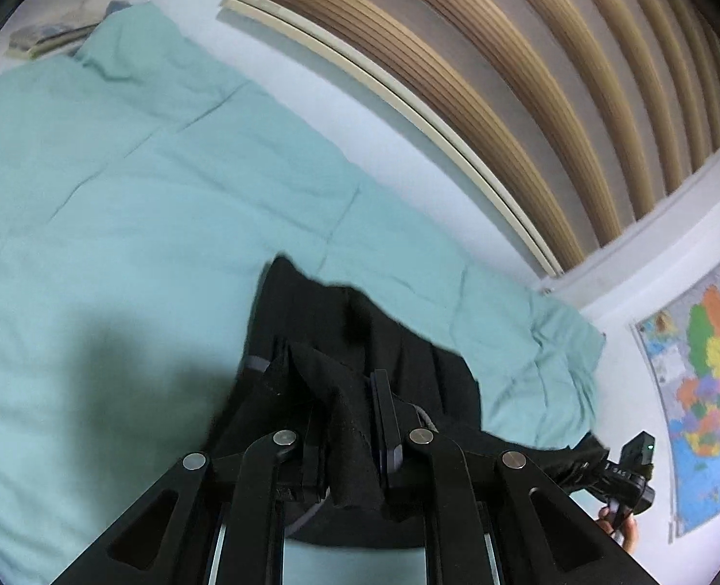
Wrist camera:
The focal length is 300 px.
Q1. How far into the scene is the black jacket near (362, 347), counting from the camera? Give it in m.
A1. 0.325 metres

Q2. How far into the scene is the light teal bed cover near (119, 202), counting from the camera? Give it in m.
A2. 0.257 metres

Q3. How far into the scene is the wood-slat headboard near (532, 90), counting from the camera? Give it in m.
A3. 0.490 metres

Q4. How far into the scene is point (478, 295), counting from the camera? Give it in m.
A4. 0.754 metres

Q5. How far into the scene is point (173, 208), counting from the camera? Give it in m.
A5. 0.311 metres

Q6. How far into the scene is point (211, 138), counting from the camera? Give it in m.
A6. 0.405 metres

